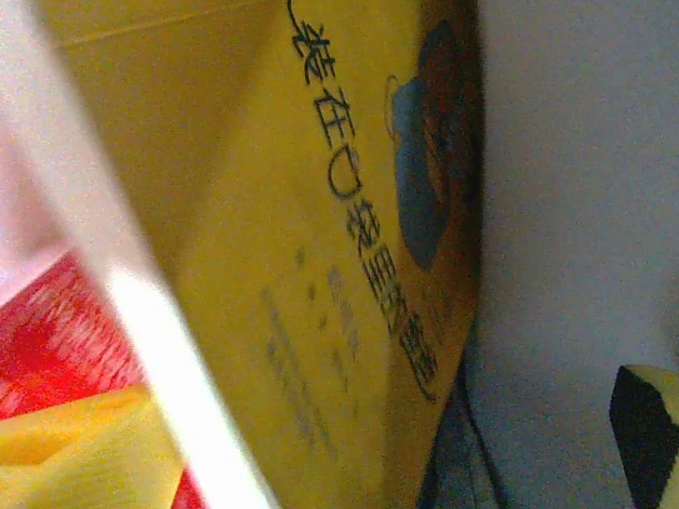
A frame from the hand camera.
Looking down the gripper's axis, the fingertips are behind the book at x=248, y=130 by 0.6 cm.
Compared with the jaws, the book at x=248, y=130 is off to the left.
In tool coordinates, the vertical delta from the gripper's pointing axis to the book at x=248, y=130 is 4.9 cm up.
